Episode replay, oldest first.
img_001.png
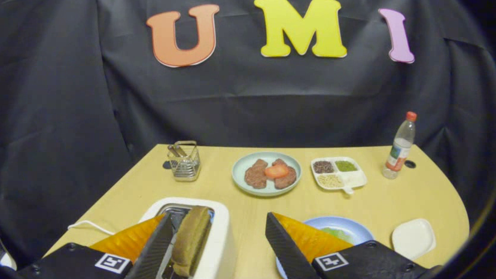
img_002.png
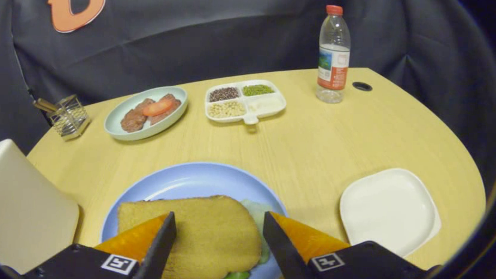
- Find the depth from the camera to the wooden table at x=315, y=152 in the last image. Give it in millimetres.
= 281
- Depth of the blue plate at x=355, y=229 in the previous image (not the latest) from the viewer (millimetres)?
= 319
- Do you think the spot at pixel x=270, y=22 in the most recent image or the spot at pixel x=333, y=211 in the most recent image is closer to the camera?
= spot at pixel x=333, y=211 in the most recent image
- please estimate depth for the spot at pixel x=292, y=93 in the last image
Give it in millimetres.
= 431
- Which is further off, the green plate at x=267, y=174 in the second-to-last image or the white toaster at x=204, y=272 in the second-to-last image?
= green plate
